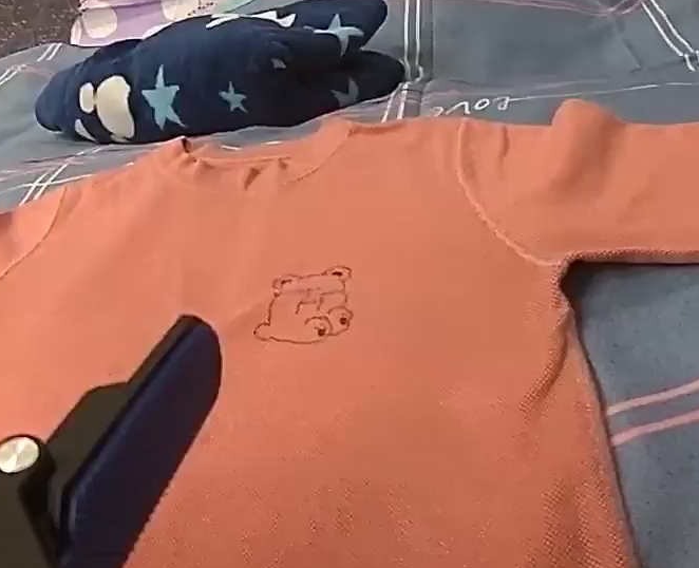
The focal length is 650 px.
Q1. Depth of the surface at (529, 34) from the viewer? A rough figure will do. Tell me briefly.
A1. 71 cm, roughly.

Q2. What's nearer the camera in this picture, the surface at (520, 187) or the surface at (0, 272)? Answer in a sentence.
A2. The nearer one is the surface at (520, 187).

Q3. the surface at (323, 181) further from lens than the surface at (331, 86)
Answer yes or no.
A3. No

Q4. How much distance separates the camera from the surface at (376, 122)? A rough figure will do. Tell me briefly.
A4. Around 45 cm.

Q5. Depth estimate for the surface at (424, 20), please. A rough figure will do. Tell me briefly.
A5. 72 cm, roughly.

